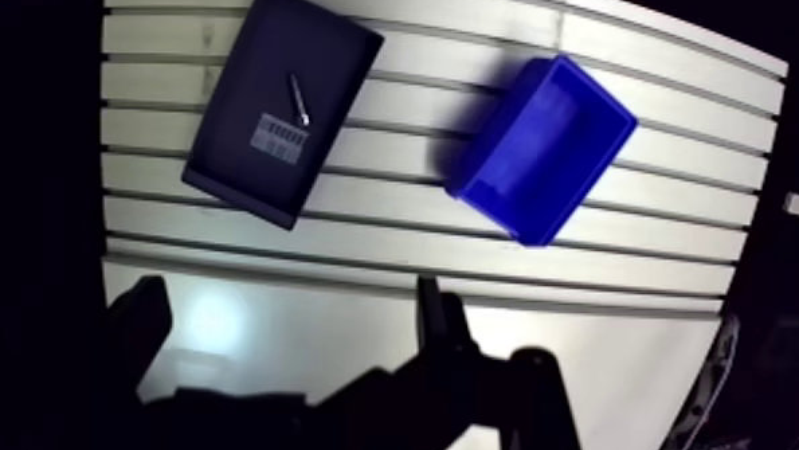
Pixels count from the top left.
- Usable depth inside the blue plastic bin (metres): 0.07
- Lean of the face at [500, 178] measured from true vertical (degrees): 88
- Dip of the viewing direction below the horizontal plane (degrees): 71
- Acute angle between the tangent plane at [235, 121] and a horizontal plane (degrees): 0
